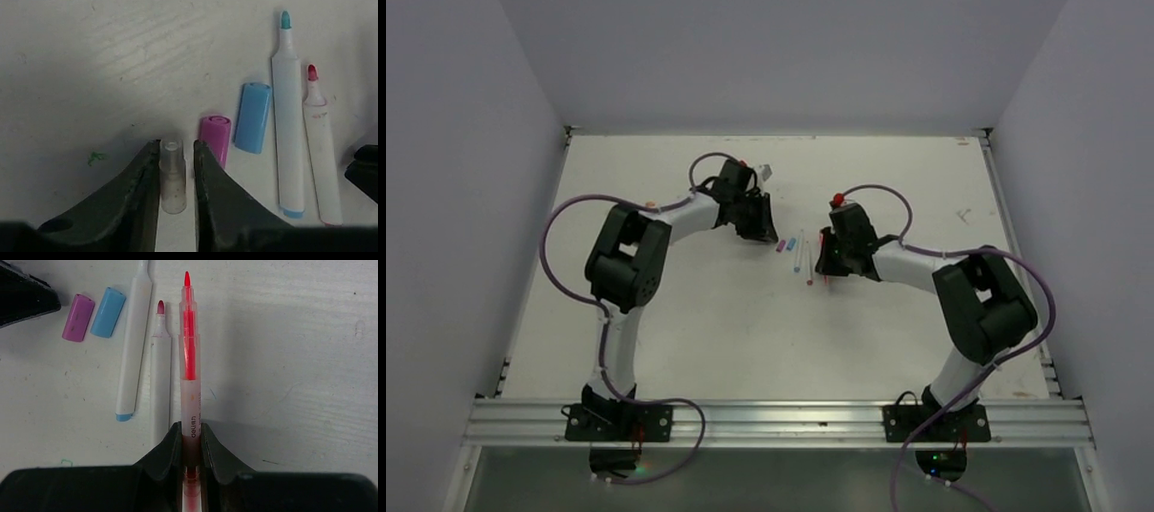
How far is the blue cap at (253, 119) from my fingertips (cm)?
roughly 3.6 centimeters
Should you shift left or right to be lined up with the purple cap at (215, 137)?
For the purple cap at (215, 137), it's right.
What's the along-axis gap between the gripper tips and the purple cap at (215, 137) (cm)?
Roughly 0.7 centimeters ahead of the tips.
